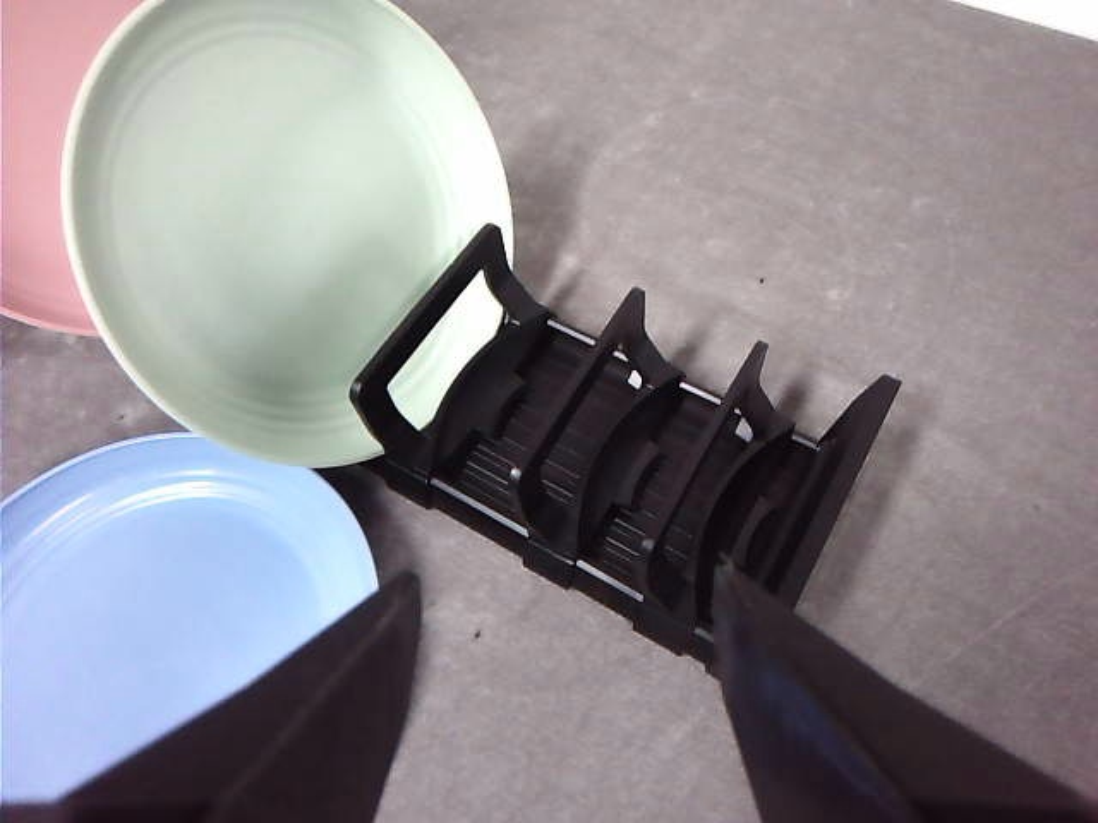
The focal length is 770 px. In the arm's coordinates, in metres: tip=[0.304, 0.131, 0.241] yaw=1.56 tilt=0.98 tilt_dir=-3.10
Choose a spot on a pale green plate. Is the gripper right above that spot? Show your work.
Pale green plate: at (283, 163)
Spot straight below the gripper: (603, 804)
Error right in the picture ≈ -0.124 m
Error up in the picture ≈ 0.224 m
Picture right, in the arm's axes = (cos(yaw), sin(yaw)) = (cos(1.56), sin(1.56)) = (0.011, 1.000)
Picture up, in the arm's axes = (-sin(yaw), cos(yaw)) = (-1.000, 0.011)
Move = error right × picture right + error up × picture up = -0.124 × (0.011, 1.000) + 0.224 × (-1.000, 0.011) = (-0.225, -0.122) m
Goal = tip + move = (0.304, 0.131) + (-0.225, -0.122) = (0.079, 0.009) m
Length of the move = √((-0.225)² + (-0.122)²) = 0.256 m
Lined up (within 0.02 m)? 0.256 ≥ 0.02, so no
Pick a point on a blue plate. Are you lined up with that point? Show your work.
Blue plate: at (174, 561)
Spot straight below the gripper: (603, 804)
Error right in the picture ≈ -0.189 m
Error up in the picture ≈ 0.096 m
Picture right, in the arm's axes = (cos(yaw), sin(yaw)) = (cos(1.56), sin(1.56)) = (0.011, 1.000)
Picture up, in the arm's axes = (-sin(yaw), cos(yaw)) = (-1.000, 0.011)
Move = error right × picture right + error up × picture up = -0.189 × (0.011, 1.000) + 0.096 × (-1.000, 0.011) = (-0.098, -0.188) m
Goal = tip + move = (0.304, 0.131) + (-0.098, -0.188) = (0.206, -0.057) m
Length of the move = √((-0.098)² + (-0.188)²) = 0.212 m
Lined up (within 0.02 m)? 0.212 ≥ 0.02, so no
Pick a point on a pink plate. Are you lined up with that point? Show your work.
Pink plate: at (55, 38)
Spot straight below the gripper: (603, 804)
Error right in the picture ≈ -0.248 m
Error up in the picture ≈ 0.308 m
Picture right, in the arm's axes = (cos(yaw), sin(yaw)) = (cos(1.56), sin(1.56)) = (0.011, 1.000)
Picture up, in the arm's axes = (-sin(yaw), cos(yaw)) = (-1.000, 0.011)
Move = error right × picture right + error up × picture up = -0.248 × (0.011, 1.000) + 0.308 × (-1.000, 0.011) = (-0.311, -0.245) m
Goal = tip + move = (0.304, 0.131) + (-0.311, -0.245) = (-0.007, -0.114) m
Length of the move = √((-0.311)² + (-0.245)²) = 0.396 m
Lined up (within 0.02 m)? 0.396 ≥ 0.02, so no
